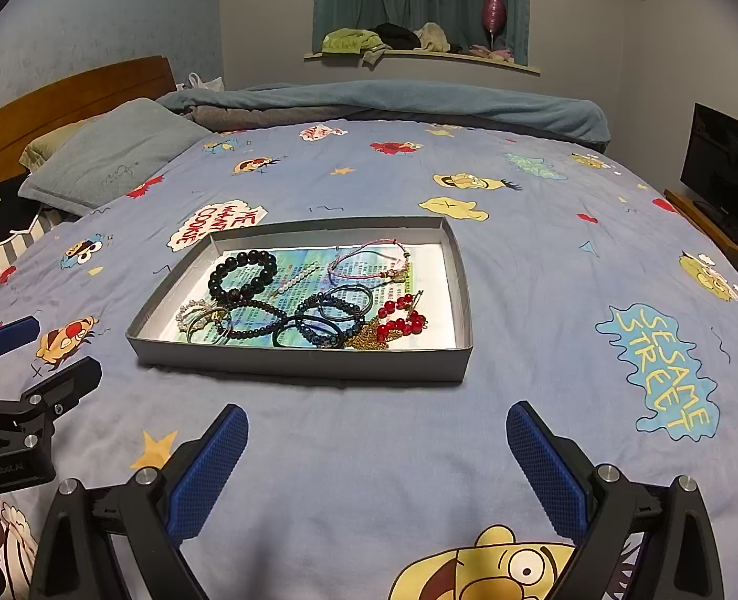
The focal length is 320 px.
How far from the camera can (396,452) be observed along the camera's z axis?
0.584 ft

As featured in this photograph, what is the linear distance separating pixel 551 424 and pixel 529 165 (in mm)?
647

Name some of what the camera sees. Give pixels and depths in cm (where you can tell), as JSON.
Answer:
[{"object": "wooden headboard", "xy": [63, 95]}, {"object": "black bead bracelet", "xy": [244, 276]}, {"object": "pink cord bracelet", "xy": [370, 258]}, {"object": "shallow grey tray", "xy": [299, 366], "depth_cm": 21.8}]

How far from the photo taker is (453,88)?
96.8 cm

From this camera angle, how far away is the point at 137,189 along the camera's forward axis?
2.044 ft

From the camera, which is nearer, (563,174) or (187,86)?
(563,174)

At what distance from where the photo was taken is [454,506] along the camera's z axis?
148 mm

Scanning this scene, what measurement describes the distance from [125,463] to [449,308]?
0.982 ft

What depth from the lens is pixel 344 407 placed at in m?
0.21

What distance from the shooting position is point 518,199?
0.47m

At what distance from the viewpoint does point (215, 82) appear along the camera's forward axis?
156.3 cm

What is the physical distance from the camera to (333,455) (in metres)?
0.18

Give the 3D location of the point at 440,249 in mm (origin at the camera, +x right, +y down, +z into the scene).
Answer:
(78, -56, 346)

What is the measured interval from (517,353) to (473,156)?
0.59 meters

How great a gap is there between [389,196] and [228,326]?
317 millimetres

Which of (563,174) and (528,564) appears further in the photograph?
(563,174)

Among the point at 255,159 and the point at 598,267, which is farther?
the point at 255,159

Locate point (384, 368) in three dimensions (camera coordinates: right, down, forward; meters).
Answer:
(0.010, 0.045, 0.211)
